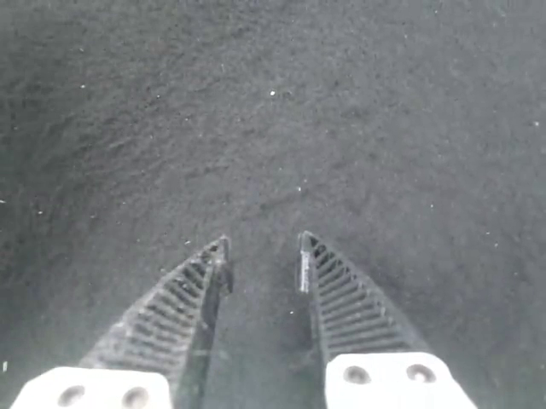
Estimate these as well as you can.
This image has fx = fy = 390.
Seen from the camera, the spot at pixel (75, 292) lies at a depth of 14.9 centimetres.
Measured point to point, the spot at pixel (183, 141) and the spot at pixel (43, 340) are 9.3 centimetres apart.
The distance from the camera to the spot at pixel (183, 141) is 16.5 centimetres.
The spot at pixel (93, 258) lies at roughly 15.2 centimetres from the camera.
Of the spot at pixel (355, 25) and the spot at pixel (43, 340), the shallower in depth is the spot at pixel (43, 340).
